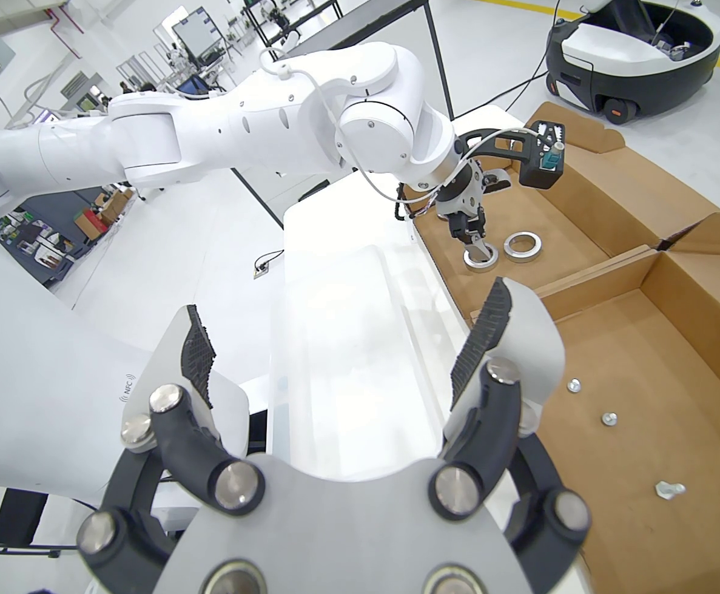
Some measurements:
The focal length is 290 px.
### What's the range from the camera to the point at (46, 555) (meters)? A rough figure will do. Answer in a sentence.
The depth of the point at (46, 555) is 1.34 m.

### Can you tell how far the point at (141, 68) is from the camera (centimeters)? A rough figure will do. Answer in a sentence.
Along the camera's viewing axis, the point at (141, 68) is 426 cm out.

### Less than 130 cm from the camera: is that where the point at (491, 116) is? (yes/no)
Yes.

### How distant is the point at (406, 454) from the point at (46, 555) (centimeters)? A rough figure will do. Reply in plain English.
Straight-line distance, the point at (46, 555) to the point at (406, 454): 234 cm.

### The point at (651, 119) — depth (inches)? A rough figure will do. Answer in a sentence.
The distance between the lens and the point at (651, 119) is 50 in.

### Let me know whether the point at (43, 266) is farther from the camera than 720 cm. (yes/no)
No.

